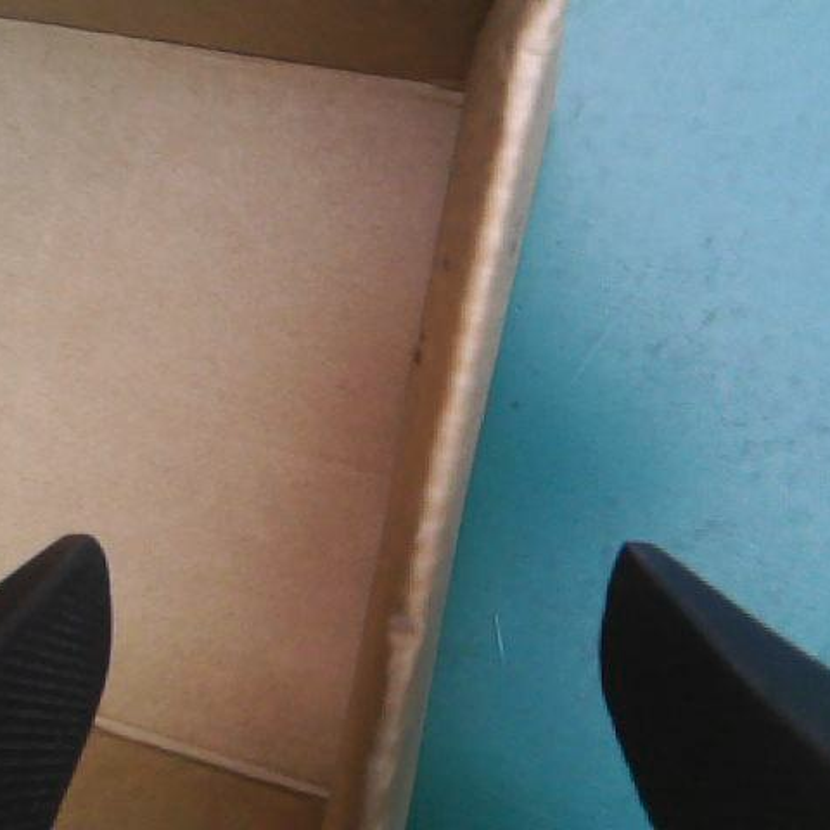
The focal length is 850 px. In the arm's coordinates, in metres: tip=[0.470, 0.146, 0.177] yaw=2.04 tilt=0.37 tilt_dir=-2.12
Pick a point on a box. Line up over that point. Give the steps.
Box: pixel (154, 272)
Spot straight below the gripper: (424, 490)
Gap right in the picture ≈ -0.070 m
Gap up in the picture ≈ 0.052 m
Picture right, in the arm's axes = (cos(yaw), sin(yaw)) = (cos(2.04), sin(2.04)) = (-0.452, 0.892)
Picture up, in the arm's axes = (-sin(yaw), cos(yaw)) = (-0.892, -0.452)
Move = gap right * picture right + gap up * picture up = -0.070 * (-0.452, 0.892) + 0.052 * (-0.892, -0.452) = (-0.015, -0.086) m
Goal = tip + move = (0.470, 0.146) + (-0.015, -0.086) = (0.455, 0.060) m
Distance to move = sqrt((-0.015)^2 + (-0.086)^2) = 0.087 m
Already lined up (within 0.02 m)? 0.087 >= 0.02, so no
